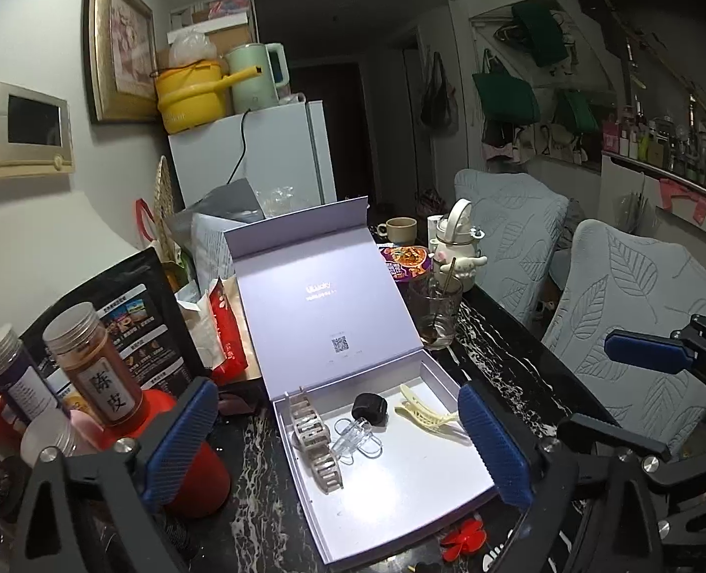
Of the point at (454, 527) and the point at (531, 335), the one in front from the camera's view is the point at (454, 527).
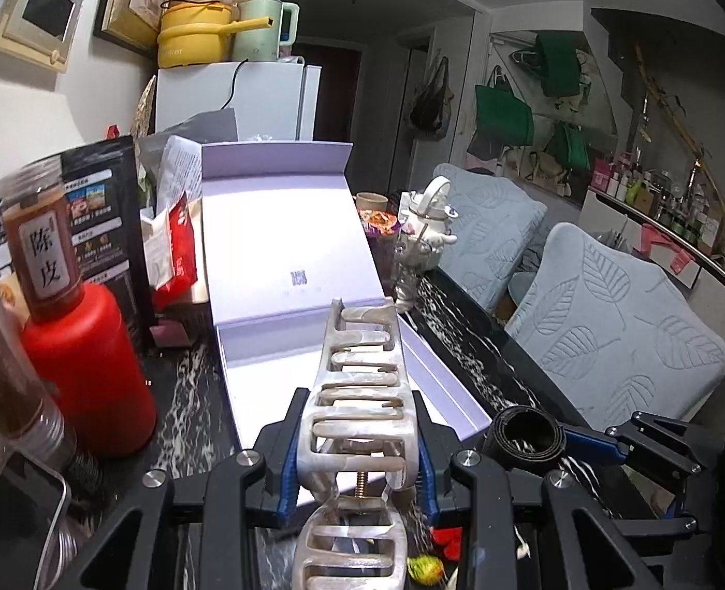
Of the point at (269, 369) and the point at (408, 307), the one in front from the camera's view is the point at (269, 369).
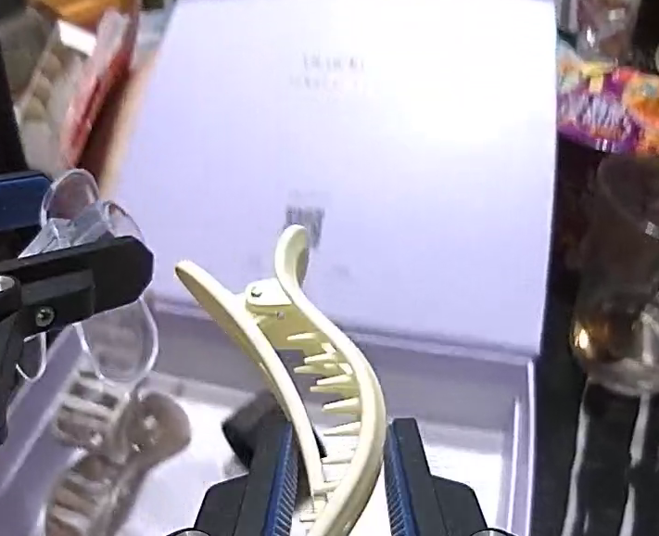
Of the point at (647, 399) and the point at (80, 111), the one in front from the camera's view is the point at (647, 399).
